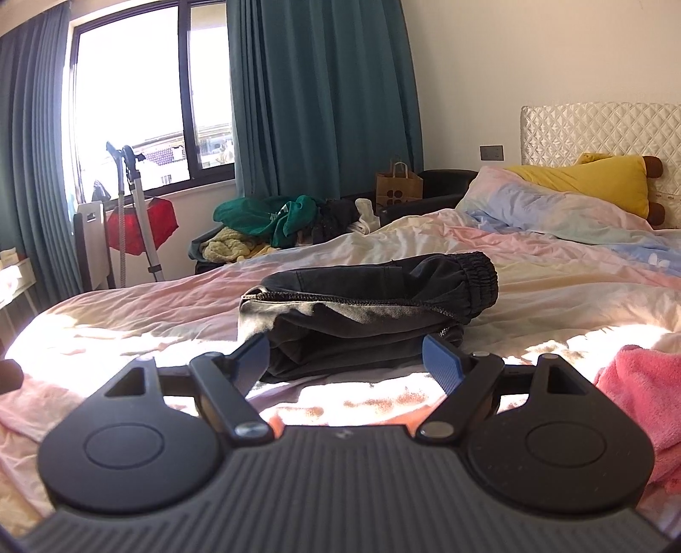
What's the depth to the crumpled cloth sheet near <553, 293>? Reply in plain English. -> Approximately 0.48 metres.
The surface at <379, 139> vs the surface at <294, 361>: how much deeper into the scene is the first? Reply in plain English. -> I'd say 1.80 metres.
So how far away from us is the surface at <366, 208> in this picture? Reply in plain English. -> Somewhere near 1.65 metres.
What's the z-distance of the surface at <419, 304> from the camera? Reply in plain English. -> The surface at <419, 304> sits about 0.36 metres away.
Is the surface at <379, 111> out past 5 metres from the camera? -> no
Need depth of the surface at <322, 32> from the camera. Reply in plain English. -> 1.72 metres, roughly.
